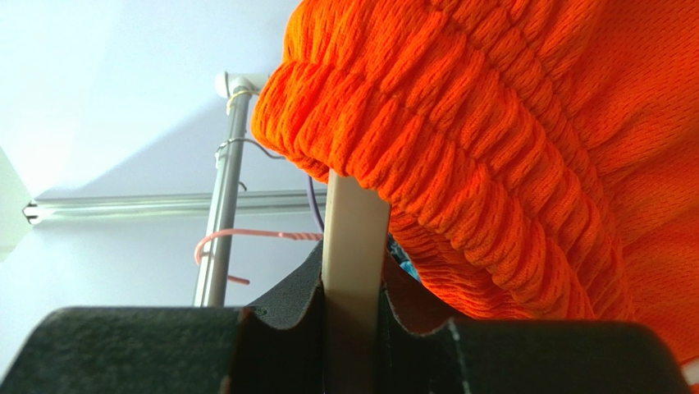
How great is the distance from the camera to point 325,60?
79 mm

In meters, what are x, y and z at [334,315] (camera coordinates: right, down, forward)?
(-0.005, 0.029, 0.089)

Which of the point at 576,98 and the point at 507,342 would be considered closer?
the point at 507,342

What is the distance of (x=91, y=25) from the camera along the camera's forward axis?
1.539 feet

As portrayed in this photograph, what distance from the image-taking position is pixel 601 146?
0.107m

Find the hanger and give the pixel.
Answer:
(355,238)

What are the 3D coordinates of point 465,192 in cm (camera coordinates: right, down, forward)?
(2.7, -0.2, 8.7)

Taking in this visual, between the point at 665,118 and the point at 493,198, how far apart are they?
61 mm

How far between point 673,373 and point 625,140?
0.099m

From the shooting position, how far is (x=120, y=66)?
0.508 metres

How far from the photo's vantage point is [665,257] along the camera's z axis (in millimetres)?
127

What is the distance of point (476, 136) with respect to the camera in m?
0.087

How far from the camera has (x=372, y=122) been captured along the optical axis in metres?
0.080

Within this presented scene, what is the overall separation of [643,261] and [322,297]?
0.398ft

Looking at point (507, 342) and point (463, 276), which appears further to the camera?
point (463, 276)

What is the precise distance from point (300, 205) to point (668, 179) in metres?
0.618

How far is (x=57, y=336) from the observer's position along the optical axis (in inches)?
1.25

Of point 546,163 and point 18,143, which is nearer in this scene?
point 546,163
